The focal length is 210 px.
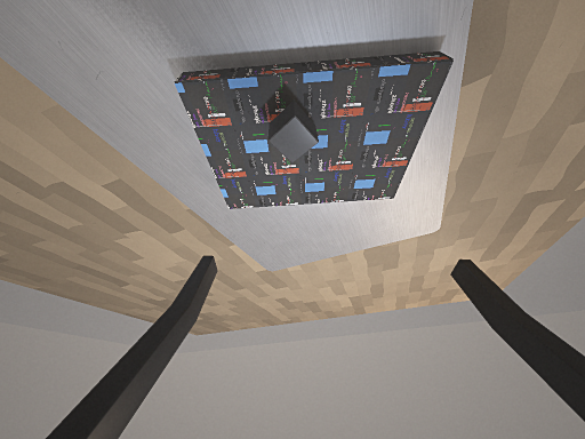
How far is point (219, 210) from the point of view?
0.31 metres

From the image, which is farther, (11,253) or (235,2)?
(11,253)

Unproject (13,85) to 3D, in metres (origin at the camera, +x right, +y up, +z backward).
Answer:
(-0.241, 0.116, -0.182)

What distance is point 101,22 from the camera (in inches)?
6.00

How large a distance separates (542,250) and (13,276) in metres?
1.11

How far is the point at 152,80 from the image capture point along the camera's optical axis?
0.595 feet

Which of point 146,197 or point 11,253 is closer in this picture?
point 146,197

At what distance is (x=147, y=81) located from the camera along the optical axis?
182 mm

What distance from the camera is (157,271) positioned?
0.46 m

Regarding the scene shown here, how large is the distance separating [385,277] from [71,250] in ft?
2.12

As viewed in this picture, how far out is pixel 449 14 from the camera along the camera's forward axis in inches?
6.10

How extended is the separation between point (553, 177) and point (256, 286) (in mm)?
555

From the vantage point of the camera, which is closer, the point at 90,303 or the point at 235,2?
the point at 235,2

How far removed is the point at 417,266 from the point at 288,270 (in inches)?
11.50

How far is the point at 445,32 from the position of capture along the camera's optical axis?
0.16 meters

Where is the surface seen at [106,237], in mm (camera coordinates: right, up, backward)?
(-312, -30, -355)

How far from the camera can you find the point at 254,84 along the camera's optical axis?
0.17 meters
